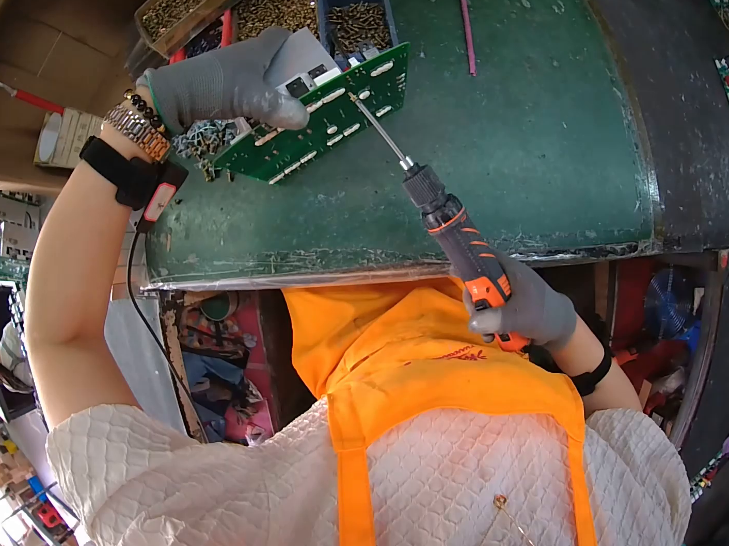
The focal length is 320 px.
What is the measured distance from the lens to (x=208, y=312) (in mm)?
690

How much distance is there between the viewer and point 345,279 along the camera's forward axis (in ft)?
1.294

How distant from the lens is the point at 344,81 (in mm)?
222

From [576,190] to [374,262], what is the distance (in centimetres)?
29.1

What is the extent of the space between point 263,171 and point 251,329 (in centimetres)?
61.4

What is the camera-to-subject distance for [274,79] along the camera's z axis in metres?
0.236

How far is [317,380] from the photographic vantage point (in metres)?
0.527

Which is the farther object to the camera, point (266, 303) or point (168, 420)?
point (266, 303)

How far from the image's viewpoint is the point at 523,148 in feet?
1.141

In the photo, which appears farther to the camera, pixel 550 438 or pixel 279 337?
pixel 279 337

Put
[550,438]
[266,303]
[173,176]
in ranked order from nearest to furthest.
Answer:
[550,438] < [173,176] < [266,303]

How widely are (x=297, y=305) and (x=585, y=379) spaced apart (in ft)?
1.492

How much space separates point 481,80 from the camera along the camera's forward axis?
1.126 ft

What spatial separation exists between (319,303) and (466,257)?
307mm

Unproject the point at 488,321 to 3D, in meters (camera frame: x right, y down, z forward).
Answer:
(0.115, 0.045, 0.277)

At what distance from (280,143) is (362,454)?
272 millimetres

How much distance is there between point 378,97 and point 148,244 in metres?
0.400

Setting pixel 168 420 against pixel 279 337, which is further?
pixel 279 337

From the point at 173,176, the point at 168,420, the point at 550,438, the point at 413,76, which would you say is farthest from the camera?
the point at 168,420

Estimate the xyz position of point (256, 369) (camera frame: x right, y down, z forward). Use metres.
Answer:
(-0.308, 0.284, 0.852)

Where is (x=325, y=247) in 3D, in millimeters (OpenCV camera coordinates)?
(-47, -31, 386)

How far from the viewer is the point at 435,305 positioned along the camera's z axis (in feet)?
1.637

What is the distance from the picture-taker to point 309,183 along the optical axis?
38.3cm
